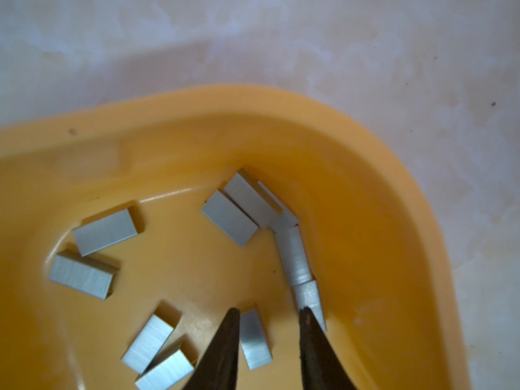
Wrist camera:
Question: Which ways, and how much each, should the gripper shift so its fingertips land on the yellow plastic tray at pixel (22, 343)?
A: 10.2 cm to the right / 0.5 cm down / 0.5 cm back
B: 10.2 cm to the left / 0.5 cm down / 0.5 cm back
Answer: B

